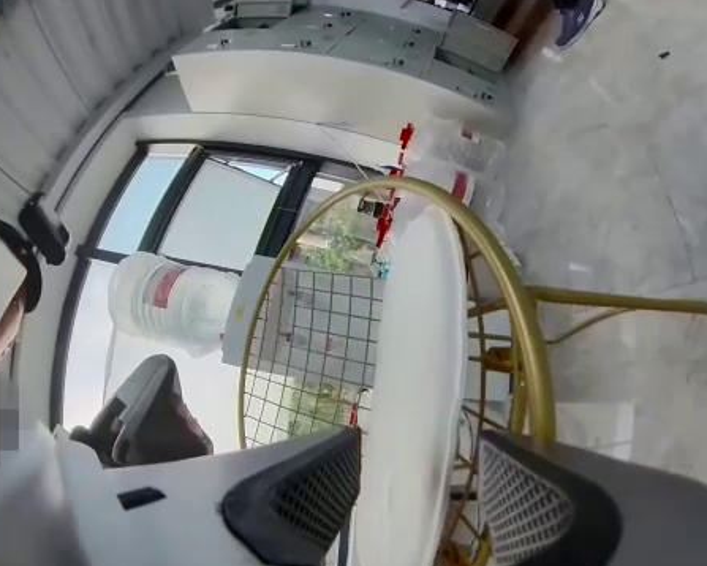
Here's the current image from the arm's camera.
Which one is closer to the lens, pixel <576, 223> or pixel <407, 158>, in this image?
pixel <576, 223>
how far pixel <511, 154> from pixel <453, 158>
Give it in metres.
0.271 meters
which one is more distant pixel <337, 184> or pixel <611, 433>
pixel <337, 184>
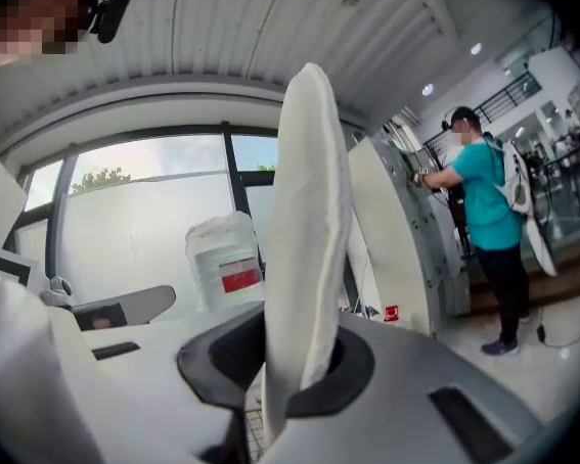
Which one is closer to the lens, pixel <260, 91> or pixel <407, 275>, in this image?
pixel <407, 275>
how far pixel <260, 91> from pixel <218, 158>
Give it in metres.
0.772 meters
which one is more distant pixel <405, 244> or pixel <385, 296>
pixel <385, 296>
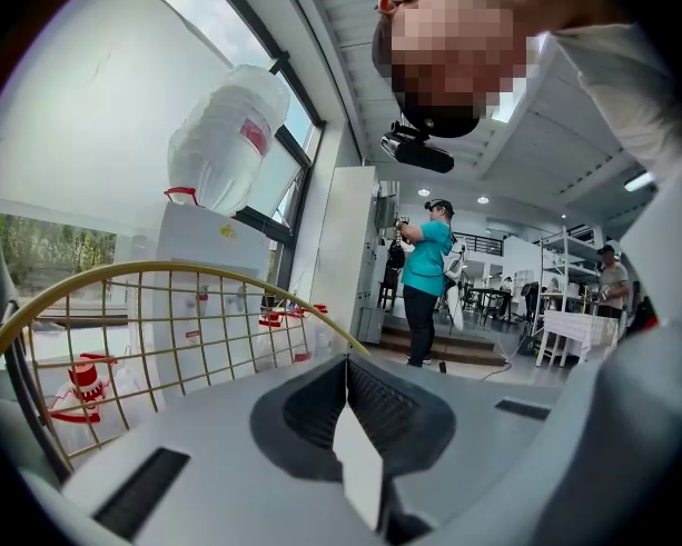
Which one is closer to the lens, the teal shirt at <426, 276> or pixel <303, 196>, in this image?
the teal shirt at <426, 276>
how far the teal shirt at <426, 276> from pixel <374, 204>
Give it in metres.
0.836 meters
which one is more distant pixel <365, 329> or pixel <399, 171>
pixel <399, 171>
